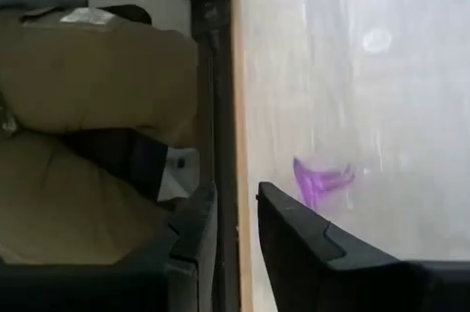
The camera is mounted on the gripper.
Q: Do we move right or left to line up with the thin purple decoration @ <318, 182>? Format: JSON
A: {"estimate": "right"}
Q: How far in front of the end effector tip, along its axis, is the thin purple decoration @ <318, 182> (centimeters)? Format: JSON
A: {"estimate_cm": 2.4}
